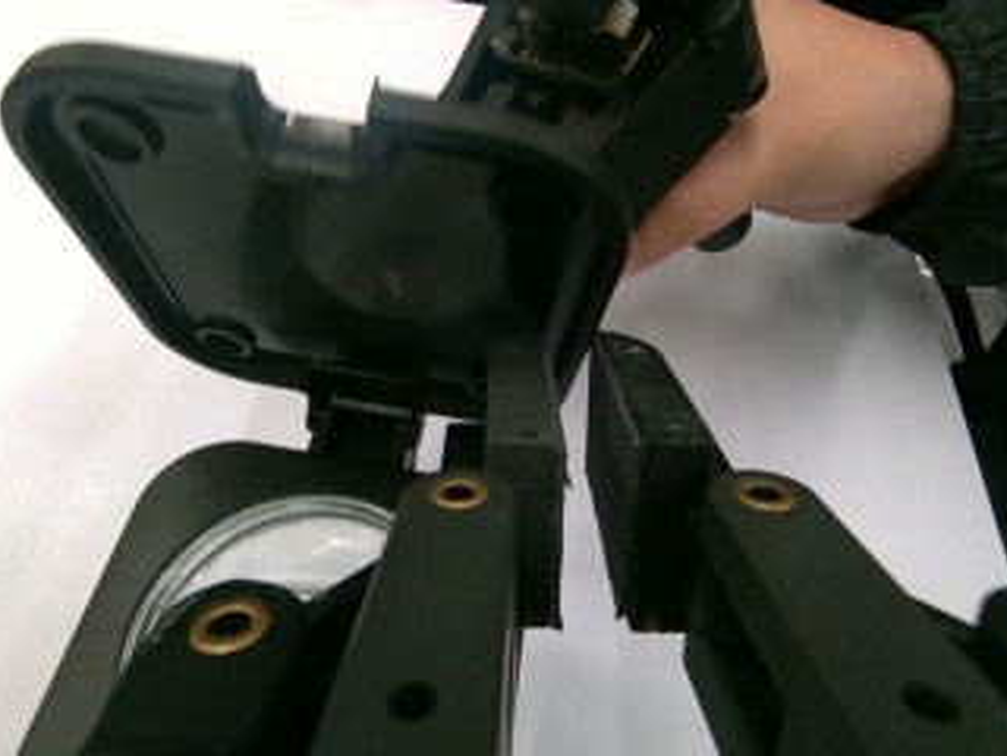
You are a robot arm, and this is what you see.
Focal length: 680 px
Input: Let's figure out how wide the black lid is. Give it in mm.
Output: 84 millimeters.
